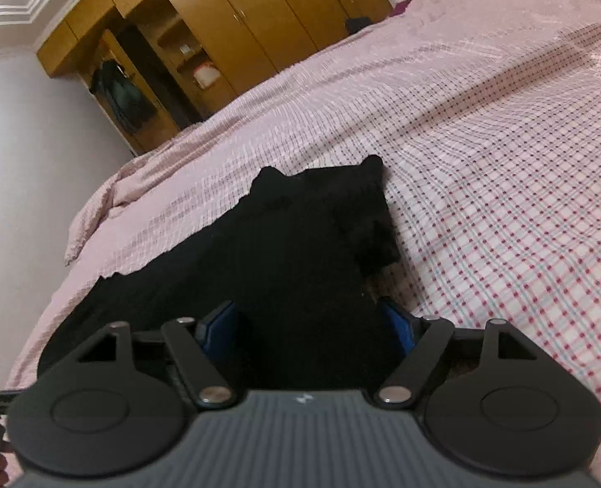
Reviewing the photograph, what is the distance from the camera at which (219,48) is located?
2.269 m

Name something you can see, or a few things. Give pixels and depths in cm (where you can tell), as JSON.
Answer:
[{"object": "bedspread", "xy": [508, 184], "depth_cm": 13.3}, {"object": "white wall", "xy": [20, 143]}, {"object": "wooden wardrobe", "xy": [219, 40], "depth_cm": 222.4}]

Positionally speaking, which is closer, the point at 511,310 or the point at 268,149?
the point at 511,310

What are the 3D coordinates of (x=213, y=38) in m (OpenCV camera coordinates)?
(-0.786, -1.812, 2.210)

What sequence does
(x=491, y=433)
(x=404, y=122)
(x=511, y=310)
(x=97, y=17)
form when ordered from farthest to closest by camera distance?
1. (x=97, y=17)
2. (x=404, y=122)
3. (x=511, y=310)
4. (x=491, y=433)

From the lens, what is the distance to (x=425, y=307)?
0.118 meters

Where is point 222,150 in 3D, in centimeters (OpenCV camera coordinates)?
(-17.3, -20.7, 64.4)

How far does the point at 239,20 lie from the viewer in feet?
6.995

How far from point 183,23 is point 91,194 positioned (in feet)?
6.270

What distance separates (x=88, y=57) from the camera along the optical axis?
2.453 metres

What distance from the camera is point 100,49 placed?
2.371 m

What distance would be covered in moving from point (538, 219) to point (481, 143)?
81 millimetres

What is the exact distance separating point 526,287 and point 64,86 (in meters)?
4.000

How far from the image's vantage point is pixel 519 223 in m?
0.114

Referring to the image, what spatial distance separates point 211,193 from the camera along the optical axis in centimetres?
41.3

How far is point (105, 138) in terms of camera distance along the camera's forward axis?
9.467 feet

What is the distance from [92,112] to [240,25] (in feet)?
6.728

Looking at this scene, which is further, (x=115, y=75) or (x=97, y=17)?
(x=115, y=75)
